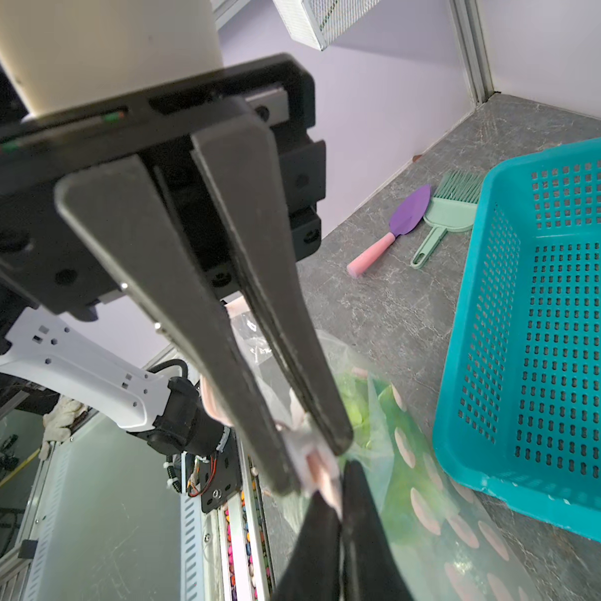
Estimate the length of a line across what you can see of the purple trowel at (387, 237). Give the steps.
Actual span ~ 20.7 cm
Opposite edges: (354, 277), (431, 188)
Apparent span = sqrt((431 - 354)**2 + (277 - 188)**2) = 118 px
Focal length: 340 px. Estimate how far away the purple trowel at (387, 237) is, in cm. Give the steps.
Depth = focal length * actual span / apparent span = 340 * 20.7 / 118 = 59.6 cm
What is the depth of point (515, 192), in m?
0.424
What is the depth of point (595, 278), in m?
0.392
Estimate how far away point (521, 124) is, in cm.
59.0
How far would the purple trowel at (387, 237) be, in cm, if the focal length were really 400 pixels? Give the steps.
Depth = focal length * actual span / apparent span = 400 * 20.7 / 118 = 70.2 cm
